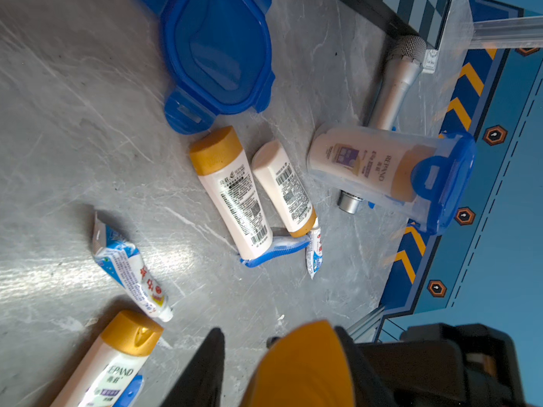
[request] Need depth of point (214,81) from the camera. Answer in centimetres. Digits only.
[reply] 18.3
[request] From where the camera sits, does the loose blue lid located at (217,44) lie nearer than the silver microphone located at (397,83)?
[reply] Yes.
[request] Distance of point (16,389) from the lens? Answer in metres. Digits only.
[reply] 0.174
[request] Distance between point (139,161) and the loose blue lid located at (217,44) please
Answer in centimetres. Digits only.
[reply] 9.3
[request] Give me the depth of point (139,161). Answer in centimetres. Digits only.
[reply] 17.7
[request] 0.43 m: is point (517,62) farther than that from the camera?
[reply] Yes.
